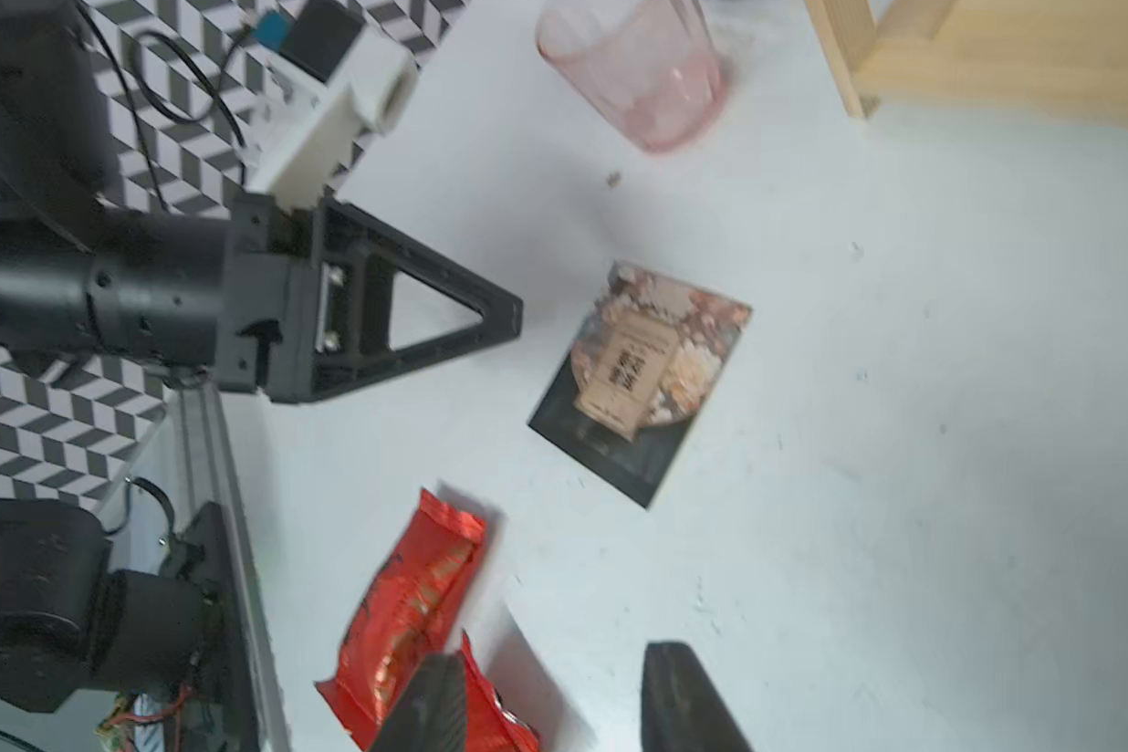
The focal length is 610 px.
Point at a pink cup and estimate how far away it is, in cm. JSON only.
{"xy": [624, 39], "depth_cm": 26.0}
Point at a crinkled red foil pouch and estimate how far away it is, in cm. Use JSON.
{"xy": [399, 629], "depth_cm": 26.1}
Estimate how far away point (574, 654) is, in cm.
23.1
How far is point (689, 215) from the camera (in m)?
0.284
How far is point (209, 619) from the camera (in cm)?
37.8
